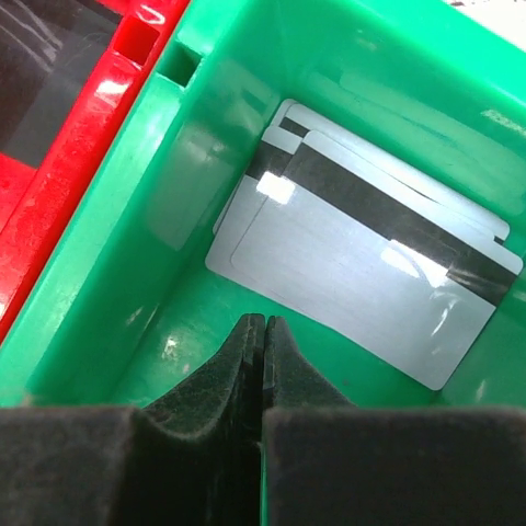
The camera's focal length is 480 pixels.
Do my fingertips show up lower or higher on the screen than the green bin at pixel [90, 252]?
lower
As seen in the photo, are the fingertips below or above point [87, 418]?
above
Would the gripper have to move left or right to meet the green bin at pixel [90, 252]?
left
